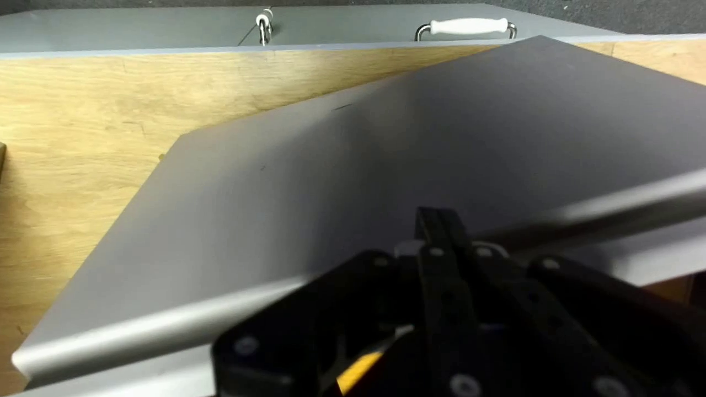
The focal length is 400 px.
At what distance from the camera does the spot at pixel (12,112) appear?
Options: 429 mm | 276 mm | 669 mm | 1042 mm
-> 429 mm
Which one is farther, camera-wise: the spot at pixel (485,270) or the spot at pixel (239,66)?
Options: the spot at pixel (239,66) | the spot at pixel (485,270)
-> the spot at pixel (239,66)
I'm trying to tell which is farther from the camera, the spot at pixel (379,363) or the spot at pixel (627,207).
Options: the spot at pixel (627,207) | the spot at pixel (379,363)
-> the spot at pixel (627,207)
Now find how far the spot at pixel (181,370) is from the spot at pixel (239,66).
Options: 354 mm | 603 mm
-> 354 mm
Determine whether the spot at pixel (181,370) is positioned at a distance of less than 300 mm from the camera.
Options: Yes | No
-> Yes
Please give distance of the spot at pixel (627,207) from the spot at pixel (12,112).
Options: 552 mm | 384 mm | 795 mm | 267 mm
-> 552 mm
